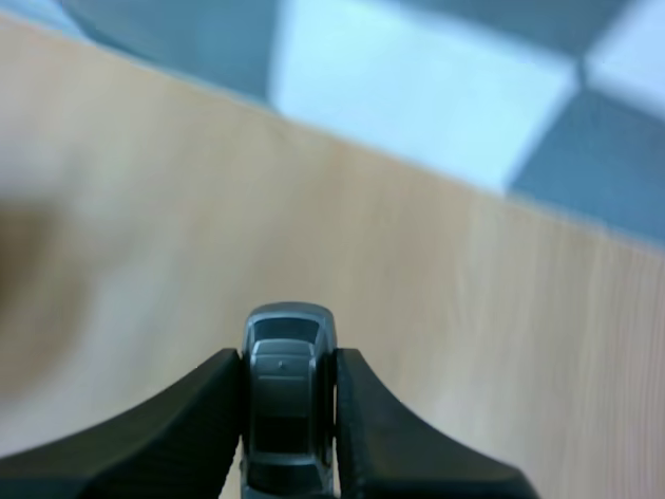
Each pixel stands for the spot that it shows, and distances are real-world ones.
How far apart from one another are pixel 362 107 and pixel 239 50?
0.274 ft

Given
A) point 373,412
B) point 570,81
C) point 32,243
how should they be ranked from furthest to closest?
point 32,243 > point 570,81 > point 373,412

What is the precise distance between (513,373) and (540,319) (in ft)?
0.130

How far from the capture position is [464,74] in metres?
0.222

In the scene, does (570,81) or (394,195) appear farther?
(394,195)

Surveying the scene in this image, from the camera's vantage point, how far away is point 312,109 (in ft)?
0.874

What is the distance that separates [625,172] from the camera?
234 mm

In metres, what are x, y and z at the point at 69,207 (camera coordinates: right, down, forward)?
(-0.158, -0.025, 0.245)

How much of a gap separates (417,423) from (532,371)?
0.678 feet

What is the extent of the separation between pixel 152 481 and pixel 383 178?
236 mm

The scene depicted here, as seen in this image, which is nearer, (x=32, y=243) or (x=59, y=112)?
(x=32, y=243)

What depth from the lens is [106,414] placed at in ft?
0.695

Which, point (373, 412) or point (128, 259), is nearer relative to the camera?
point (373, 412)

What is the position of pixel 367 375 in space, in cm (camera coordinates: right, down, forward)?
(0.8, 3.0, 9.6)

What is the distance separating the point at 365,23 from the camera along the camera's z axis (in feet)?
0.717

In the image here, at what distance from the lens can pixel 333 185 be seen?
26.8 cm

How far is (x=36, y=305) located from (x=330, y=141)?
7.89 inches

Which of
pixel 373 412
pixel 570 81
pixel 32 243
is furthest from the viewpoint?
pixel 32 243

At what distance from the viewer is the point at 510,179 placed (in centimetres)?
26.2

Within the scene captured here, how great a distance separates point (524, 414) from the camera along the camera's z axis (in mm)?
235

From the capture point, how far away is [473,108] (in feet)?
0.769

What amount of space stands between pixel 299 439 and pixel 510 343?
0.614 feet

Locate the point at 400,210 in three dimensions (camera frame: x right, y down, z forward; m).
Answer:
(0.044, -0.025, 0.267)
